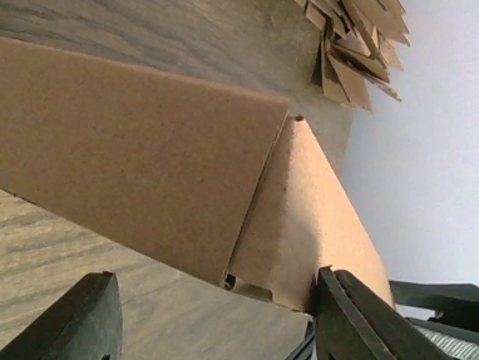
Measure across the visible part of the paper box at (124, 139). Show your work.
Physical size ≈ 3.2 cm
Opposite edges: (95, 231), (147, 70)
Apparent size = √((147 − 95)² + (231 − 70)²) = 169 px
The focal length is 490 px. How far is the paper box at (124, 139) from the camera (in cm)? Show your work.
Distance from the camera = focal length × physical size ÷ apparent size = 490 × 3.2 ÷ 169 = 9.3 cm
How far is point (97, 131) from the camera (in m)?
0.096
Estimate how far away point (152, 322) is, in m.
0.318
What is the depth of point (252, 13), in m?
0.357
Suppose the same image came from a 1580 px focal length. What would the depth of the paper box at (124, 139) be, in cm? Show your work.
Distance from the camera = focal length × physical size ÷ apparent size = 1580 × 3.2 ÷ 169 = 29.9 cm
